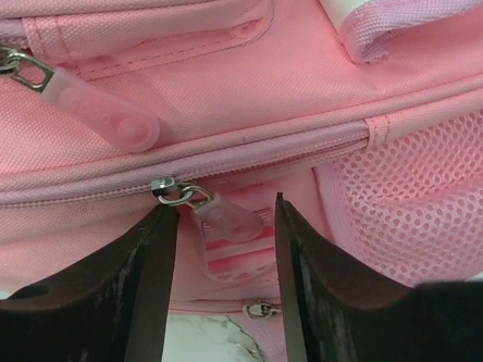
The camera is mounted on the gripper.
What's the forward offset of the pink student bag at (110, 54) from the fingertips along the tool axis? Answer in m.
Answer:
0.014 m
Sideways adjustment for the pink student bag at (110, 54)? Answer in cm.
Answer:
left by 2.9 cm
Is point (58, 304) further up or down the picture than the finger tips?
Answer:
down
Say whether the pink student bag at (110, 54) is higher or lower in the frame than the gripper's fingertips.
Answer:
higher
